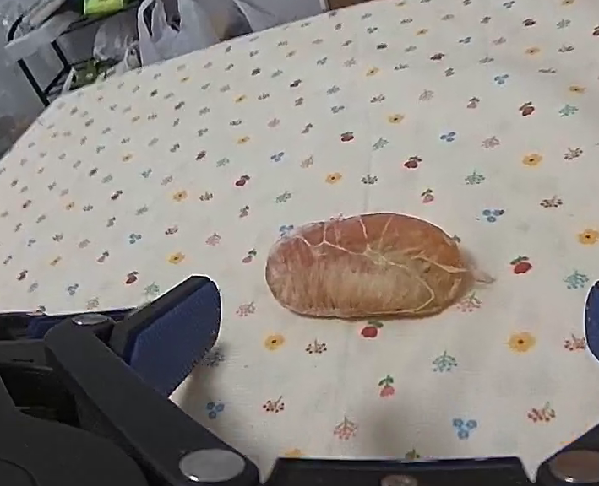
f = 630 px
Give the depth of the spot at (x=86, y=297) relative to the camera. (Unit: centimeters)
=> Roughly 29.9 centimeters from the viewpoint.
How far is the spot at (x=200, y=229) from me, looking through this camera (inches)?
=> That's 11.8 inches.
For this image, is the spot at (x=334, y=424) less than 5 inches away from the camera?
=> No
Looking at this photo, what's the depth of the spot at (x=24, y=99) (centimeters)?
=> 228.5 centimeters, roughly.
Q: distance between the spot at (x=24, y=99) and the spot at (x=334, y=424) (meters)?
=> approx 2.435 meters
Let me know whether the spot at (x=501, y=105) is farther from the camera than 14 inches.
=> No
